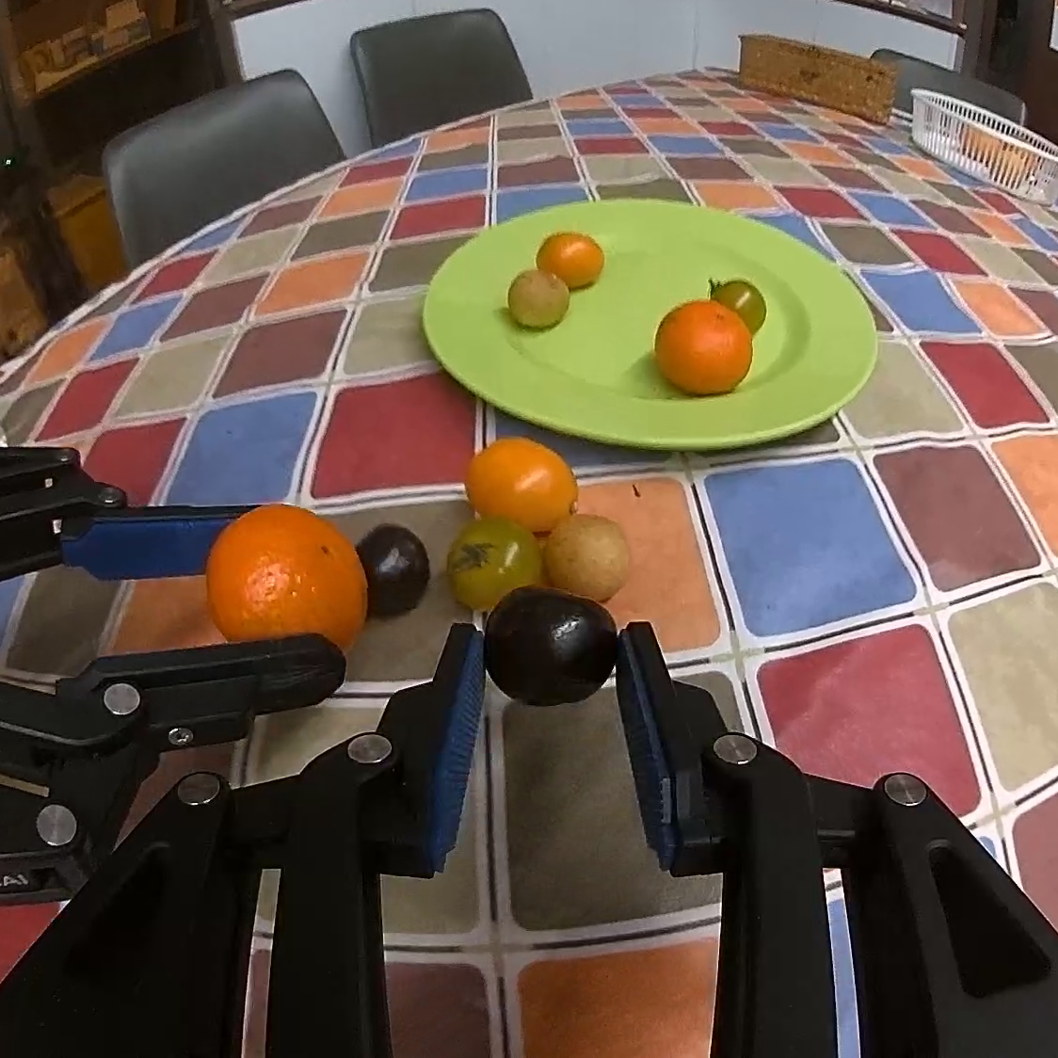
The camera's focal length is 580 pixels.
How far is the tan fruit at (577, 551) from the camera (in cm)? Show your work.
Real span ≈ 2.7 cm
Edge pixels: (543, 541), (630, 569)
Span in pixels = √((630 − 543)² + (569 − 541)²) = 91 px
Distance from the camera = focal length × real span ÷ span in pixels = 580 × 2.7 ÷ 91 = 17.2 cm
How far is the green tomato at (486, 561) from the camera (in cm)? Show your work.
Real span ≈ 2.9 cm
Edge pixels: (448, 582), (534, 537)
Span in pixels = √((534 − 448)² + (582 − 537)²) = 97 px
Distance from the camera = focal length × real span ÷ span in pixels = 580 × 2.9 ÷ 97 = 17.3 cm
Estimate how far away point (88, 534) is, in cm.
10.5
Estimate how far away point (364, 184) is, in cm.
46.3
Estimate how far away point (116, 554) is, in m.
0.11
